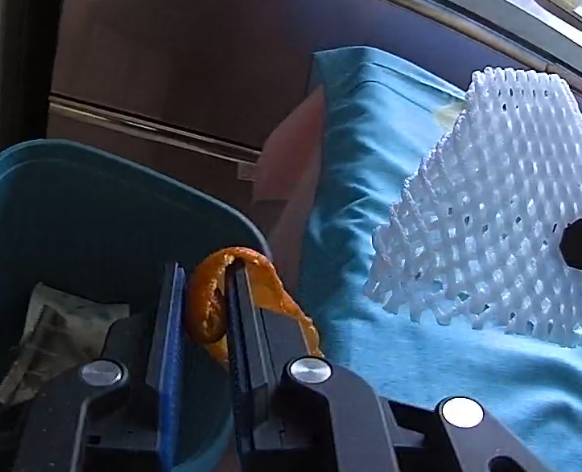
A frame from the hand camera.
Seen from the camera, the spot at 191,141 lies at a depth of 72 centimeters.
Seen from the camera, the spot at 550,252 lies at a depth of 18 centimeters.
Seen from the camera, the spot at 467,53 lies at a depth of 65 centimeters.
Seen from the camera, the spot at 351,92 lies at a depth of 40 centimeters.
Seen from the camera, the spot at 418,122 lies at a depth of 39 centimeters.
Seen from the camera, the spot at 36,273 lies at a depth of 33 centimeters.
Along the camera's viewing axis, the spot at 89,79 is 63 centimeters out.
